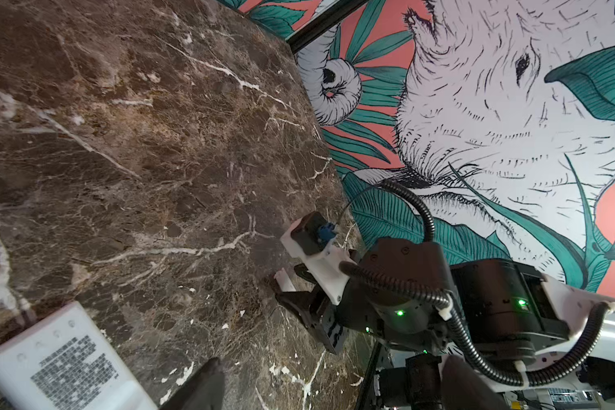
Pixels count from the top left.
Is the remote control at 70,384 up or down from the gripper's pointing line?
down

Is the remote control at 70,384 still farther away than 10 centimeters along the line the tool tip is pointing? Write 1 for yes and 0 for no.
0

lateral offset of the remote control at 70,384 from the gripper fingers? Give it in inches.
left: 6.6 inches

